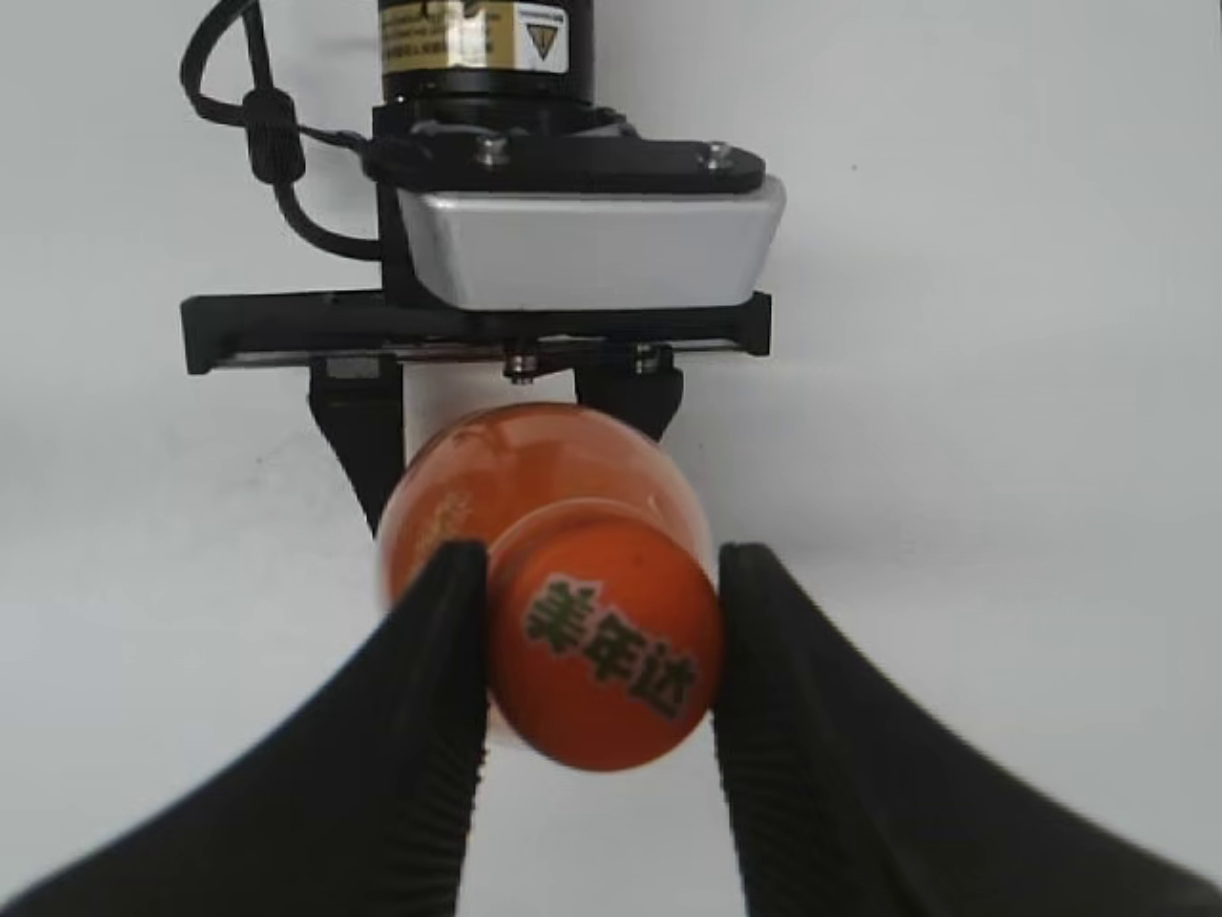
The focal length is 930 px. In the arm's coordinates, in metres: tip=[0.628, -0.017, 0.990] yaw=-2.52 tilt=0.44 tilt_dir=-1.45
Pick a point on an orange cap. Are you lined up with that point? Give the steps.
Orange cap: at (606, 660)
Spot straight below the gripper: (605, 623)
Offset right in the picture ≈ -0.003 m
Offset up in the picture ≈ 0.000 m
Picture right, in the arm's axes = (cos(yaw), sin(yaw)) = (cos(-2.52), sin(-2.52)) = (-0.813, -0.582)
Picture up, in the arm's axes = (-sin(yaw), cos(yaw)) = (0.582, -0.813)
Move = offset right · picture right + offset up · picture up = -0.003 · (-0.813, -0.582) + 0.000 · (0.582, -0.813) = (0.002, 0.002) m
Goal = tip + move = (0.628, -0.017) + (0.002, 0.002) = (0.630, -0.015) m
Distance to move = √(0.002² + 0.002²) = 0.003 m
Lined up (within 0.02 m)? 0.003 < 0.02, so yes
